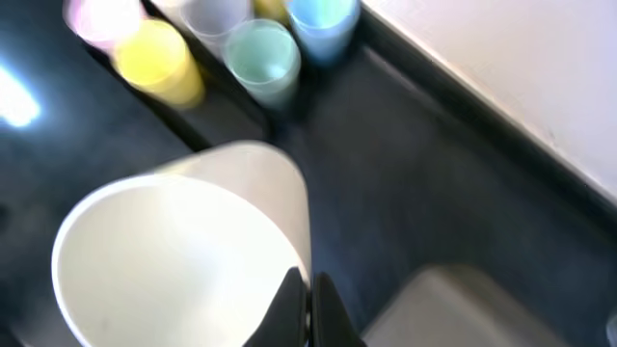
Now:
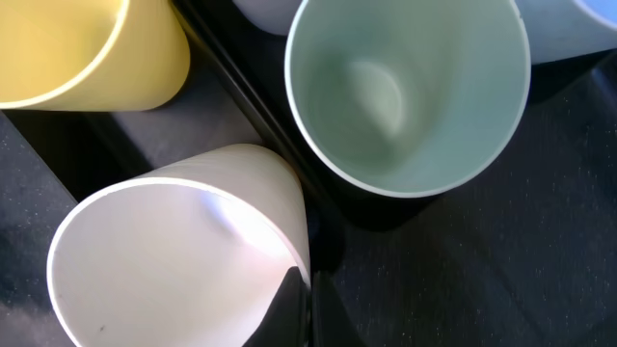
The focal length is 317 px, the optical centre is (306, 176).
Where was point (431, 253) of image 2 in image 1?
[307, 133]
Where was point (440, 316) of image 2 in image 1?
[320, 161]
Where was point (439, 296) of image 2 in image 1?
[317, 152]
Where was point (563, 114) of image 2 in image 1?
[350, 62]
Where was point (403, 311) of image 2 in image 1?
[301, 162]
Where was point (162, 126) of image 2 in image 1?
[184, 105]
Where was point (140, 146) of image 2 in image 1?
[176, 115]
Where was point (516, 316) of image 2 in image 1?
[357, 155]
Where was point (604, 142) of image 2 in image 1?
[373, 70]
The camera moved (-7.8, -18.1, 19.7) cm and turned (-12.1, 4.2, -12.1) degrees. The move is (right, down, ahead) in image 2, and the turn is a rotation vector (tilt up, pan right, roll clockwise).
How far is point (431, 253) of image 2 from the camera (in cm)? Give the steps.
Match in image 1: (307, 133)
Lens distortion: small
Without the rotation = (307, 133) rotated by (12.1, -4.2, 12.1) degrees = (300, 61)
Shift in y = 61 − 253 = -192 px
Pixels from centre = 61 − 176 = -115 px
Depth = (focal length × move down − pixels from centre × move ahead) ÷ shift = (317 × (-18.1) − (-115) × 19.7) ÷ (-192) = (-5737.7 − (-2265.5)) ÷ (-192) = -3472.2 ÷ (-192) = 18.1 cm
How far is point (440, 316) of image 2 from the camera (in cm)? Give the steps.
Match in image 1: (320, 161)
Lens distortion: small
Without the rotation = (320, 161) rotated by (12.1, -4.2, 12.1) degrees = (307, 94)
Shift in y = 94 − 316 = -222 px
Pixels from centre = 94 − 176 = -82 px
Depth = (focal length × move down − pixels from centre × move ahead) ÷ shift = (317 × (-18.1) − (-82) × 19.7) ÷ (-222) = (-5737.7 − (-1615.4)) ÷ (-222) = -4122.3 ÷ (-222) = 18.6 cm
